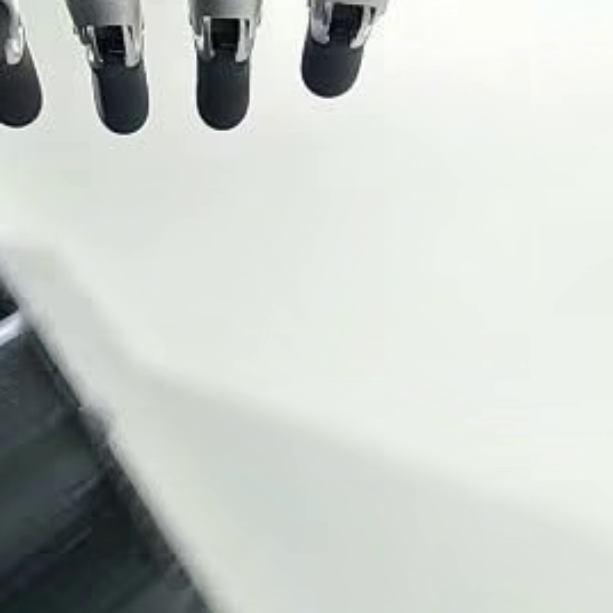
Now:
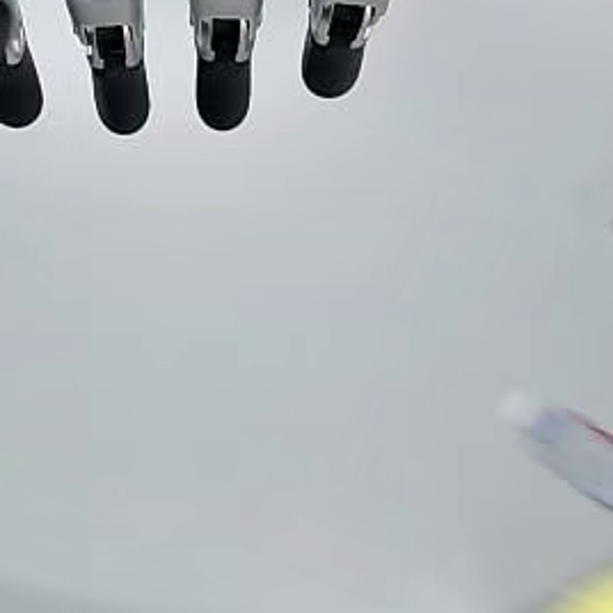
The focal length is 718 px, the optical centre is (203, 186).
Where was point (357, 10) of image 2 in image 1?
on the gripper
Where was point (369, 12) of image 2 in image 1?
on the gripper
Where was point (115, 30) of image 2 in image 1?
on the gripper
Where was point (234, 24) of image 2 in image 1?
on the gripper
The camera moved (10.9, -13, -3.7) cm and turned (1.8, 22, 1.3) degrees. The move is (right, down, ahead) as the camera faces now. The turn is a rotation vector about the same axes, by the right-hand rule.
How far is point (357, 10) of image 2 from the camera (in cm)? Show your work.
Match in image 1: it moves with the camera, so can't triangulate
Estimated depth ~ 14.7 cm
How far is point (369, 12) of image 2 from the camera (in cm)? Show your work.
Match in image 1: it moves with the camera, so can't triangulate
Estimated depth ~ 14.9 cm
